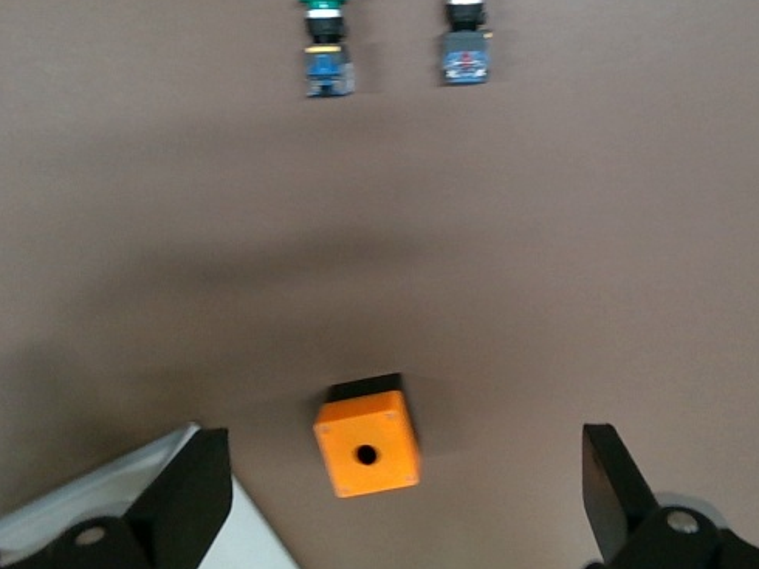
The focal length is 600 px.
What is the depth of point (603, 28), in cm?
48.2
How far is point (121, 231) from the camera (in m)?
0.54
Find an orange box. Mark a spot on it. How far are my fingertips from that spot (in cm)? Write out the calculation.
Where the fingertips would meet: pixel (407, 436), depth ≈ 16.4 cm
Orange box: pixel (366, 433), depth ≈ 51.5 cm
Ahead = object depth − fingertip depth = 51.5 − 16.4 = 35.1 cm
Right of the fingertips ≈ -5.8 cm
Down from the fingertips ≈ 12.6 cm
Straight-line distance = √(ahead² + right² + down²) = √(35.1² + (-5.8)² + 12.6²) = 37.7 cm
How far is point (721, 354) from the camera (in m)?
0.56
